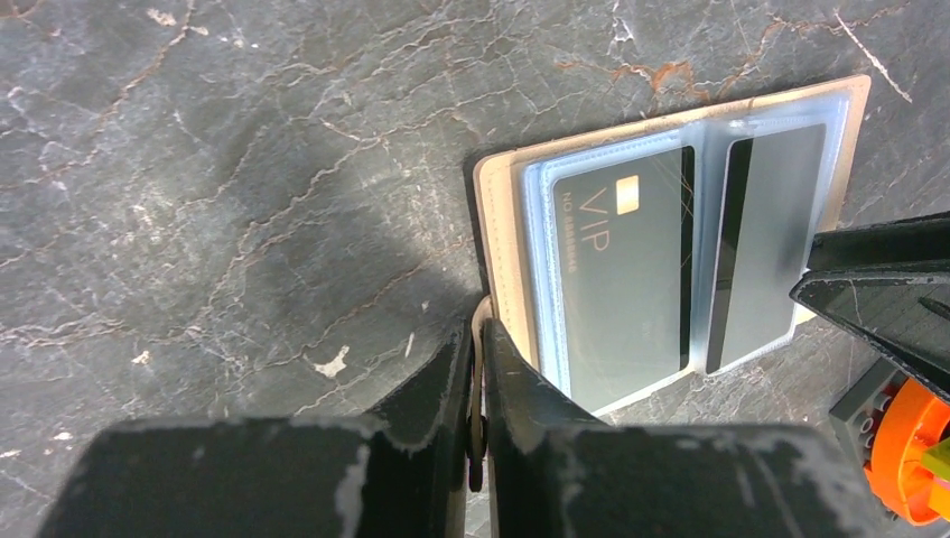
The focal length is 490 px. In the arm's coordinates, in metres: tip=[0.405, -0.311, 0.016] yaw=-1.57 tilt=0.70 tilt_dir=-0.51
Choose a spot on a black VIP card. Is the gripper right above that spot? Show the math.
Black VIP card: pixel (624, 202)
Spot straight below the gripper: (476, 330)
Gap right in the picture ≈ 0.048 m
Gap up in the picture ≈ 0.037 m
Picture right, in the arm's axes = (cos(yaw), sin(yaw)) = (cos(-1.57), sin(-1.57)) = (0.001, -1.000)
Picture up, in the arm's axes = (-sin(yaw), cos(yaw)) = (1.000, 0.001)
Move = gap right * picture right + gap up * picture up = 0.048 * (0.001, -1.000) + 0.037 * (1.000, 0.001) = (0.037, -0.048) m
Goal = tip + move = (0.405, -0.311) + (0.037, -0.048) = (0.442, -0.359) m
Distance to move = sqrt(0.037^2 + (-0.048)^2) = 0.061 m
Lined up (within 0.02 m)? 0.061 >= 0.02, so no
